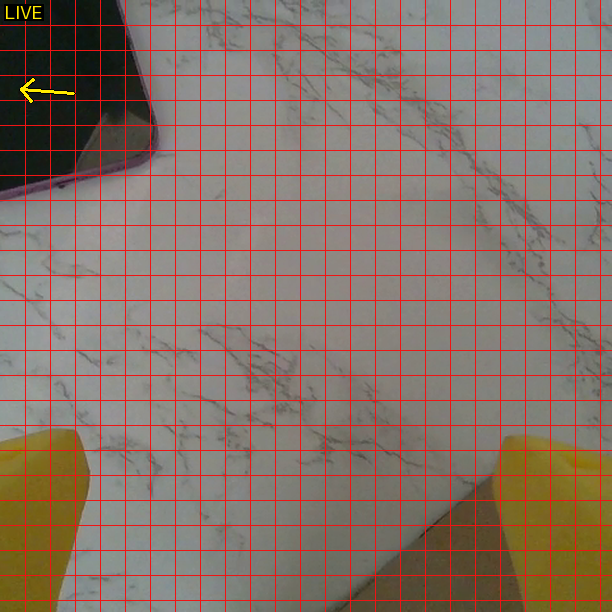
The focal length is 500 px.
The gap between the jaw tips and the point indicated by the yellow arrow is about 6.2 in.
